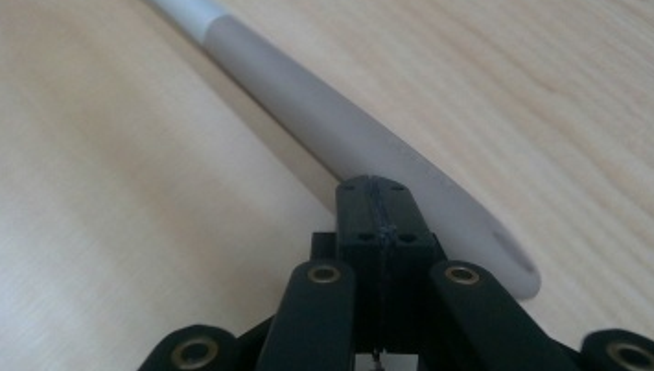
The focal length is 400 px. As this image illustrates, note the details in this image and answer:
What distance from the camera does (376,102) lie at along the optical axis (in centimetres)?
13.9

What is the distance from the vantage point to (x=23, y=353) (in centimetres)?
9.1

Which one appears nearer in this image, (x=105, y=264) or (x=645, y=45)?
(x=105, y=264)

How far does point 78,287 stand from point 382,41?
126 millimetres

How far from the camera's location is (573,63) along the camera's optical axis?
168mm

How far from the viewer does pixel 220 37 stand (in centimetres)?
12.7

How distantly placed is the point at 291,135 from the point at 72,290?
7.2 centimetres

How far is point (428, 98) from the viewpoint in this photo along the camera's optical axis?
0.144 m

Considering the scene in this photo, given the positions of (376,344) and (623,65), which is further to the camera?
(623,65)

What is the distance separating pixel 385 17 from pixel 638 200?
0.115 metres

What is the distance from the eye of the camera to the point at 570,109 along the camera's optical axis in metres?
0.156

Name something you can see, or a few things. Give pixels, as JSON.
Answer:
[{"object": "spatula handle", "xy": [308, 93]}]

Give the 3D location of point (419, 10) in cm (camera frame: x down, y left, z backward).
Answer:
(-7.1, -3.7, -16.2)

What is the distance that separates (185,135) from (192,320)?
5.3 centimetres

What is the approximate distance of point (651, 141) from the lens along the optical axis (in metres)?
0.157

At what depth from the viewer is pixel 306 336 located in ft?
0.188

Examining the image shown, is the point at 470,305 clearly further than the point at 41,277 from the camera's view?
No

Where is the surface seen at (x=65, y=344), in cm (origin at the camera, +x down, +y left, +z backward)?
(3.7, 6.1, -9.3)
